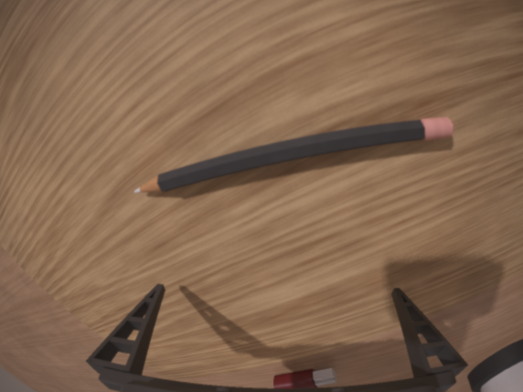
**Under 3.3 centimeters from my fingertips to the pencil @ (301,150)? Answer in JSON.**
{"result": false}

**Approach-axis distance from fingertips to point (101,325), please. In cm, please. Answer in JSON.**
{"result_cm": 0.9}

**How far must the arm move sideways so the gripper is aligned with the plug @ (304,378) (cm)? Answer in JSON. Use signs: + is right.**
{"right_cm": 1.9}

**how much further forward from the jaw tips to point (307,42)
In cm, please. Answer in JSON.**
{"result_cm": 0.7}

